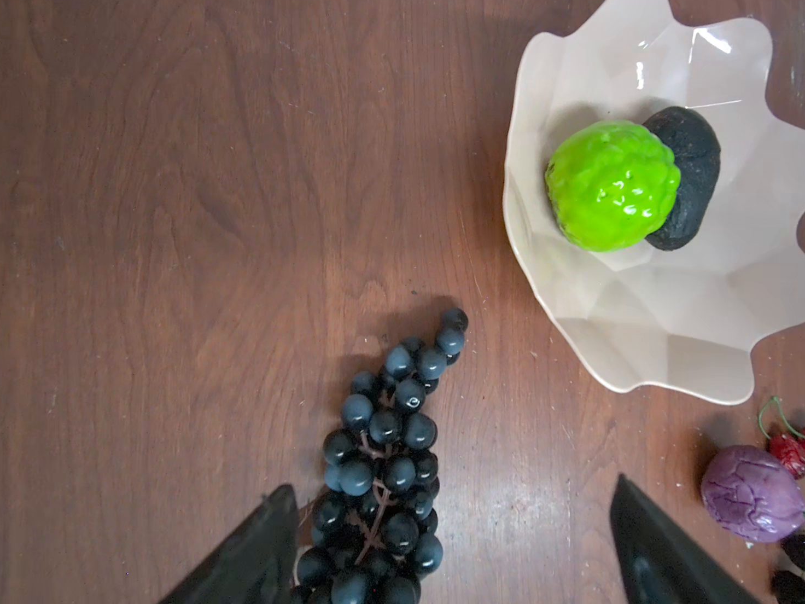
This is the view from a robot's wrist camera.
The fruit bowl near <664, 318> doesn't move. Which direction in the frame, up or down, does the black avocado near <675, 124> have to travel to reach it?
down
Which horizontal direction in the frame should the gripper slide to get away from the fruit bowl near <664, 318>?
left
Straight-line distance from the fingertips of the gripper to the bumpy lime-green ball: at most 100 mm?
no
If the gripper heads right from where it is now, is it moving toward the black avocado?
yes
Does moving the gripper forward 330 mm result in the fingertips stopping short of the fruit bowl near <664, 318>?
no
